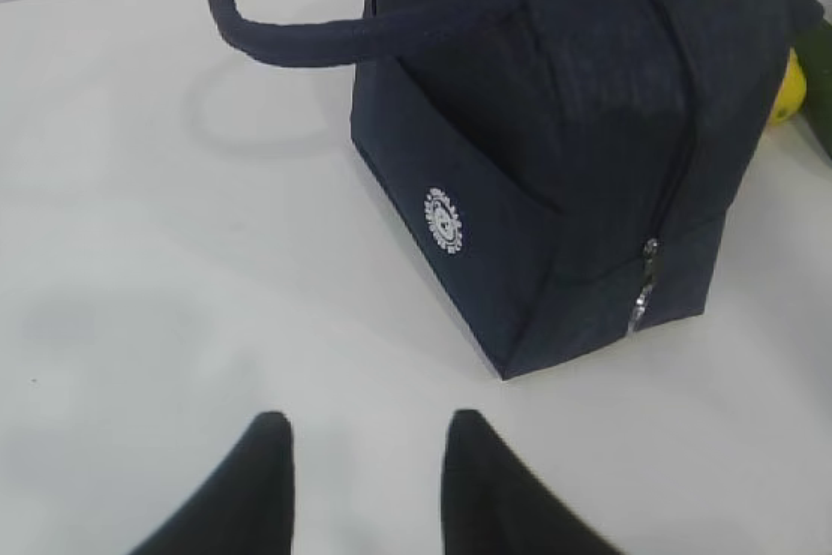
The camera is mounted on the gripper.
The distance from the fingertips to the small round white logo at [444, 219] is 27.1 cm.
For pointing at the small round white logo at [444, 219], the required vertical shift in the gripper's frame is down.
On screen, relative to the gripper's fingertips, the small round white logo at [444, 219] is higher.
